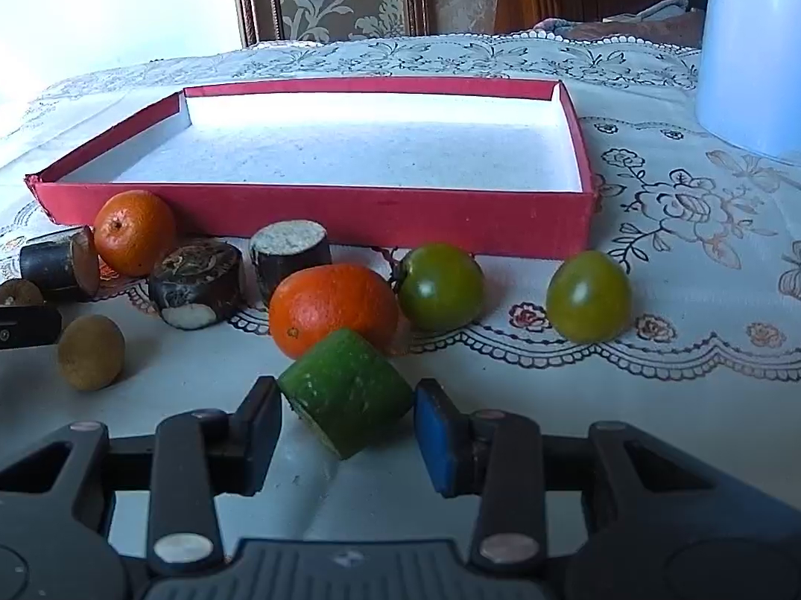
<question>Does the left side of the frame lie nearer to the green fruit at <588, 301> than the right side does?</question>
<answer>no</answer>
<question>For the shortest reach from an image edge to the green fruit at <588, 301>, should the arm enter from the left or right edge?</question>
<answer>right</answer>
